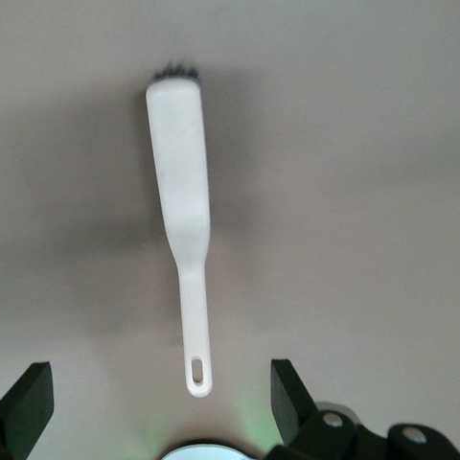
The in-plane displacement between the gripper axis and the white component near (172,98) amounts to 0 in to the right and 6 in up.
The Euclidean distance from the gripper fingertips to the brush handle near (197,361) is 9 in.
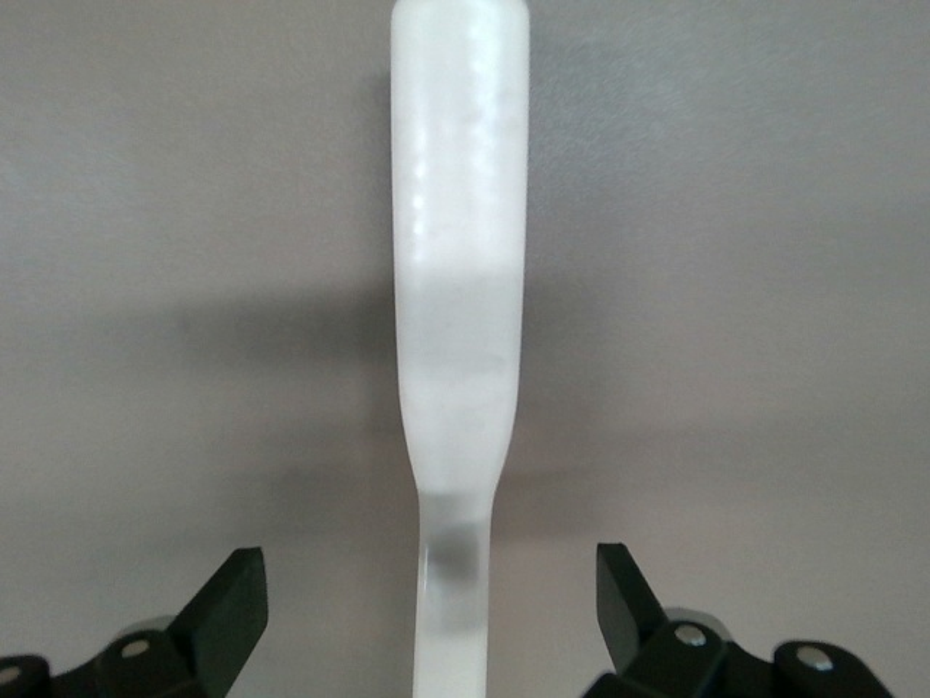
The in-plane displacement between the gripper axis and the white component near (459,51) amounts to 0 in to the right and 5 in up.
